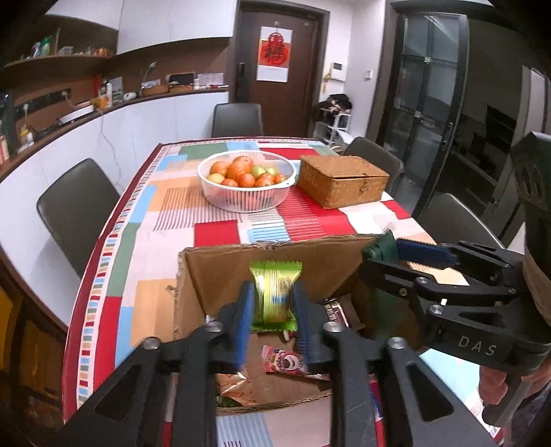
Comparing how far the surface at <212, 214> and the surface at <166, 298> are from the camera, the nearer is the surface at <166, 298>.
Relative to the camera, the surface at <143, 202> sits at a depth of 0.499 m.
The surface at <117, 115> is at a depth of 1.073 m.
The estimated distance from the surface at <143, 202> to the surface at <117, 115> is 1.272 m.
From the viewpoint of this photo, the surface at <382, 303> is 0.231 m away.
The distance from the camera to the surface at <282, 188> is 0.472 m.
